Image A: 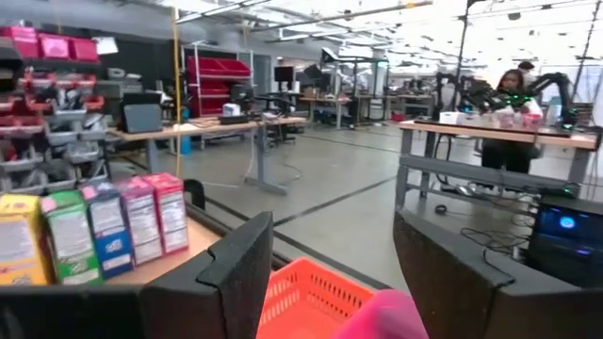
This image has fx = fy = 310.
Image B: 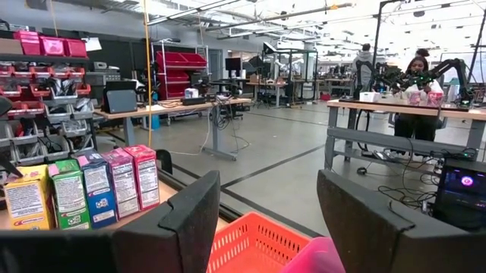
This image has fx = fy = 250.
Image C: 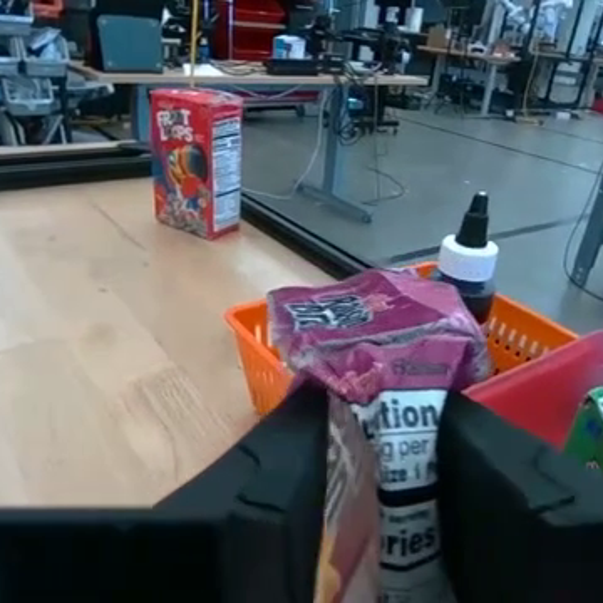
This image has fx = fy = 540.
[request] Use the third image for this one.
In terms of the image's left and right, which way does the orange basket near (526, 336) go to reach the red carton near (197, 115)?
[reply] Left.
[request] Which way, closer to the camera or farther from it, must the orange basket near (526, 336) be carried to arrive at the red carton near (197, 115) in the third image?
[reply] Farther.
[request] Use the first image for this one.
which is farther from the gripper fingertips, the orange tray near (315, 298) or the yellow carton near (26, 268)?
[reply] The yellow carton.
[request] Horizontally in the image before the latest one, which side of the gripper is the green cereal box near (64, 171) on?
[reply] Left.
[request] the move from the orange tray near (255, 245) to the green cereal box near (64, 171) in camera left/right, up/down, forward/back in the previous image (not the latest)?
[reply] Left: 303 millimeters; up: 116 millimeters; forward: 1 millimeter.
